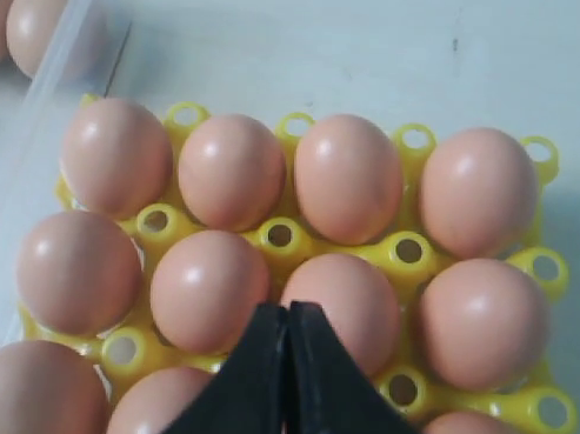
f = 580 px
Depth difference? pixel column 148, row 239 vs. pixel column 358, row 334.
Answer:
3.2 cm
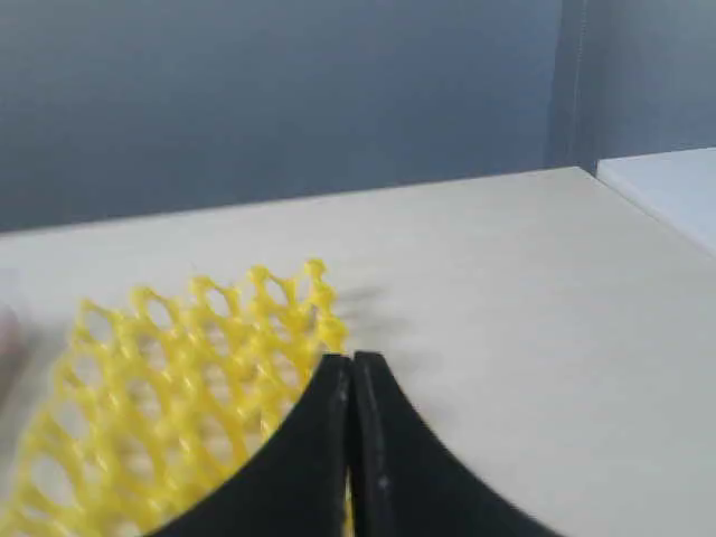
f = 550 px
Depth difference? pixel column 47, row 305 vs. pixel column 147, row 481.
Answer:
17.5 cm
